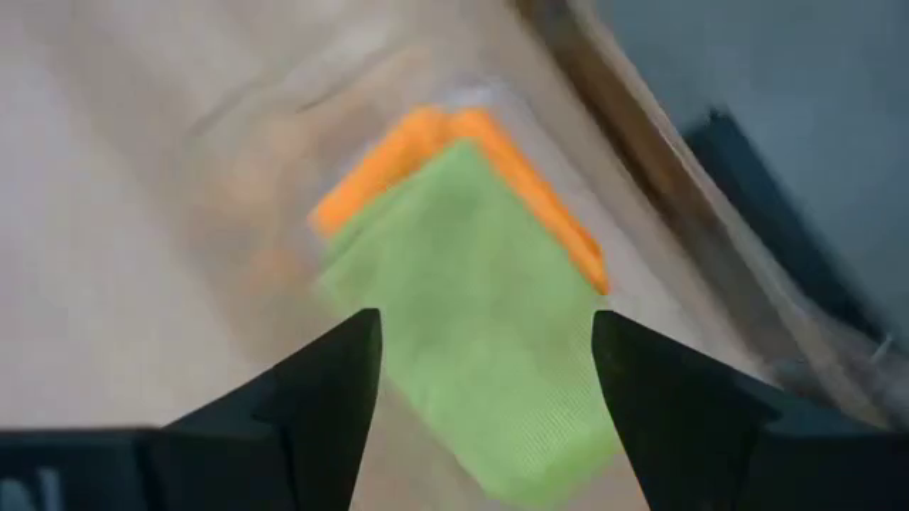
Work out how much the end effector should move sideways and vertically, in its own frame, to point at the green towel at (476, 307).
left: 0.1 centimetres; down: 3.9 centimetres
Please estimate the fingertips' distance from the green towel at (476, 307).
about 10.0 centimetres
